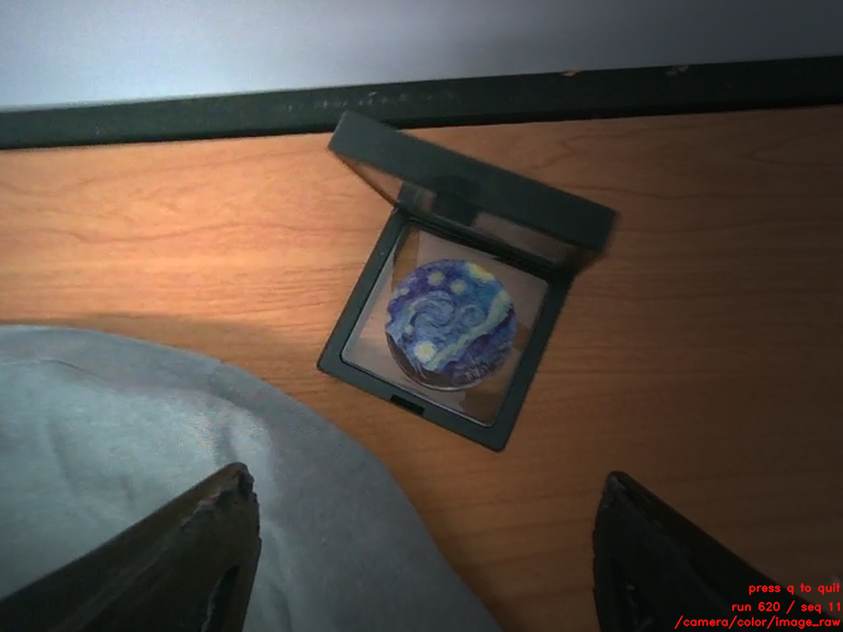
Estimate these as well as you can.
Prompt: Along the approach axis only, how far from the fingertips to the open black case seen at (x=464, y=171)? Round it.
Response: About 2 inches.

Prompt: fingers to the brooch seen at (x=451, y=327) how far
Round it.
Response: About 3 inches.

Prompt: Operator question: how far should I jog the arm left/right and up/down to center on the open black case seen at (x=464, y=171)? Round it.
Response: Right 0 inches, up 2 inches.

